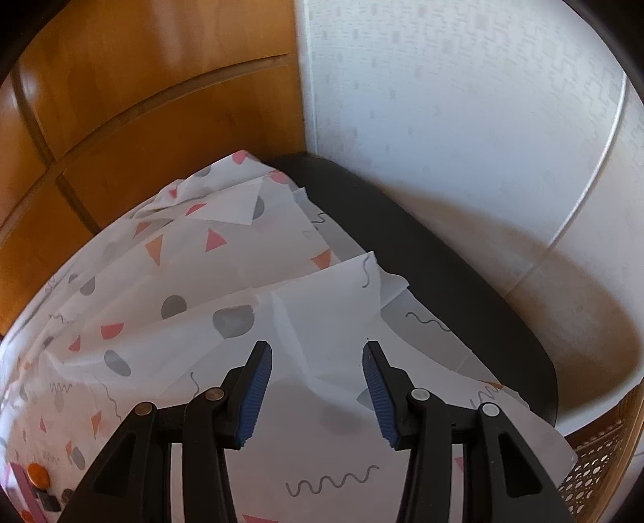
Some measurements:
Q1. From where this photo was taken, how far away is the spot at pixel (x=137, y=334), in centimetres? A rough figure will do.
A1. 16

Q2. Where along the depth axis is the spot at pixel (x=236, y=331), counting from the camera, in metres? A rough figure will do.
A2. 0.16

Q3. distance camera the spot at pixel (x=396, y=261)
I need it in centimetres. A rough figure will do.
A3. 25

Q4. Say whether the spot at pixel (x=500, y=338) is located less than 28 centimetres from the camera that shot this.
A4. yes

